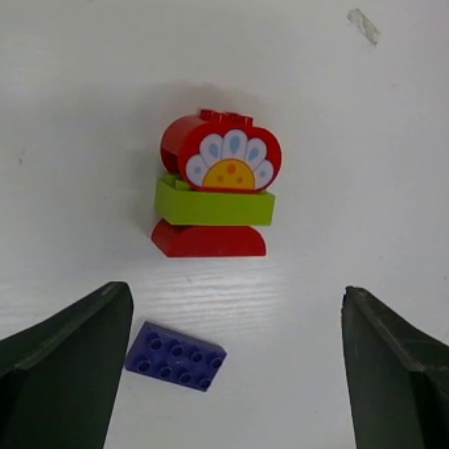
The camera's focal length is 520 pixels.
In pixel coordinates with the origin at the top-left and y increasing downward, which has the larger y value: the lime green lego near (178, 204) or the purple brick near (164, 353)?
The purple brick.

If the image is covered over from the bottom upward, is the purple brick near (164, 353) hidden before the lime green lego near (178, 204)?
Yes.

